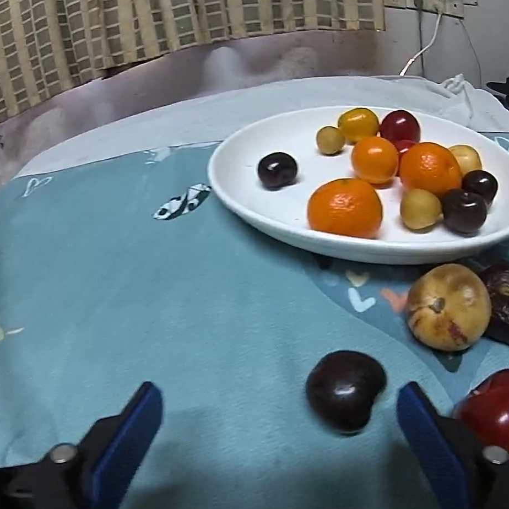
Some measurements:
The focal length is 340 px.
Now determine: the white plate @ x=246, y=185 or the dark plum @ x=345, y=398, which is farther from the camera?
The white plate.

